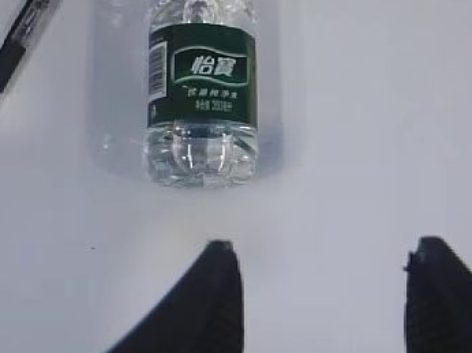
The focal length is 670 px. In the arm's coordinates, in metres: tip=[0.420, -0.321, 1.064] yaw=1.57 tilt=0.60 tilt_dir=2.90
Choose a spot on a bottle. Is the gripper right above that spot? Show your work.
Bottle: pixel (201, 68)
Spot straight below the gripper: (237, 233)
Error right in the image ≈ -0.023 m
Error up in the image ≈ 0.087 m
Image right, in the arm's axes = (cos(yaw), sin(yaw)) = (cos(1.57), sin(1.57)) = (0.001, 1.000)
Image up, in the arm's axes = (-sin(yaw), cos(yaw)) = (-1.000, 0.001)
Move = error right × image right + error up × image up = -0.023 × (0.001, 1.000) + 0.087 × (-1.000, 0.001) = (-0.087, -0.023) m
Target = tip + move = (0.420, -0.321) + (-0.087, -0.023) = (0.333, -0.344) m
Distance to move = √((-0.087)² + (-0.023)²) = 0.090 m
Lined up (within 0.02 m)? 0.090 ≥ 0.02, so no
